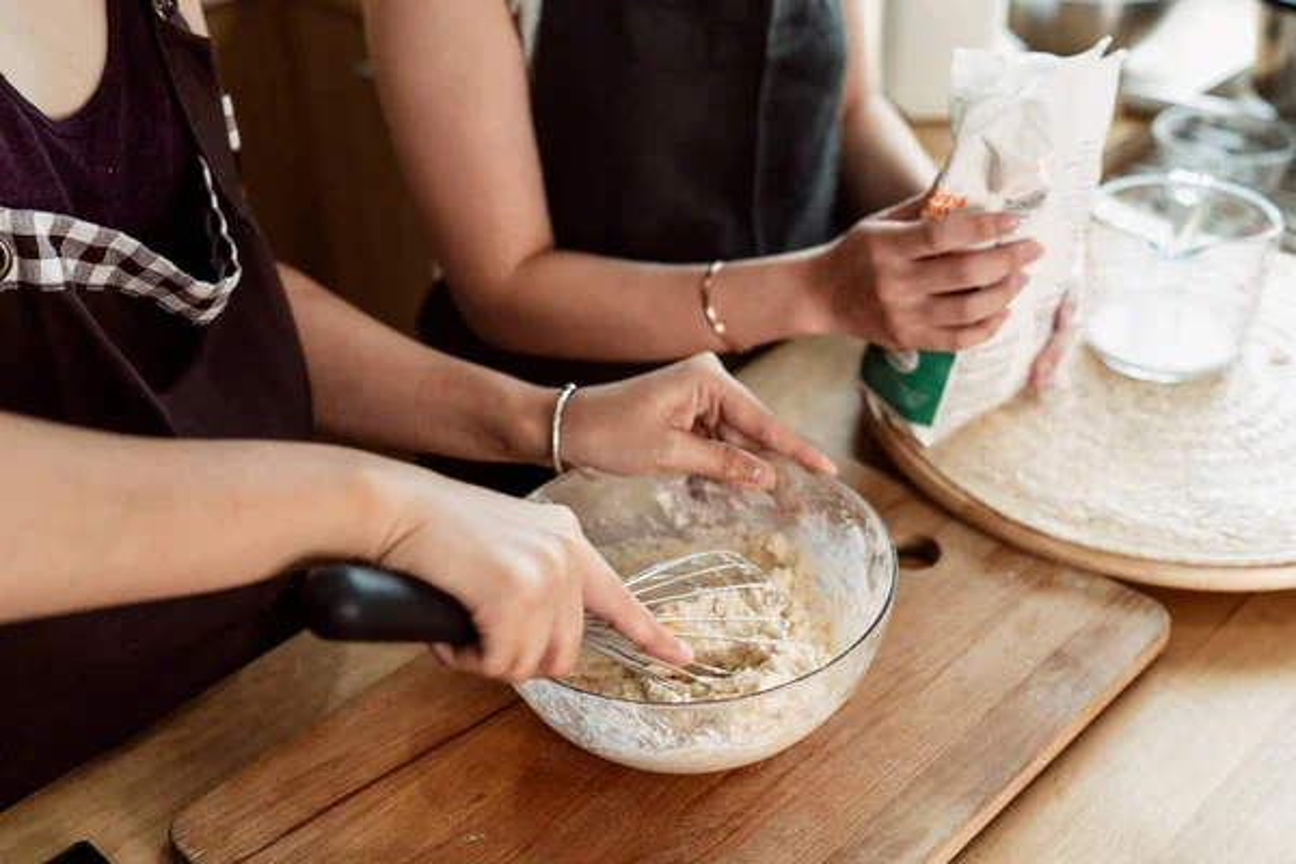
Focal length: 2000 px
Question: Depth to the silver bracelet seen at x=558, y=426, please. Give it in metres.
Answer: Roughly 1.212 m.

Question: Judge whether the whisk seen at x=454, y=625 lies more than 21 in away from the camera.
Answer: Yes

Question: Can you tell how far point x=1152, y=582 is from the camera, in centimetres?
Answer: The depth is 118.7 cm.

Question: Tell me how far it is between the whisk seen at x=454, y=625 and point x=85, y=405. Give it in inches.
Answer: It's about 10.3 in.

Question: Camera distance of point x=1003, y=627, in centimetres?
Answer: 115.9 cm or so.

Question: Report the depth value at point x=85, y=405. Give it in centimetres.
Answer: It's 108.4 cm away.

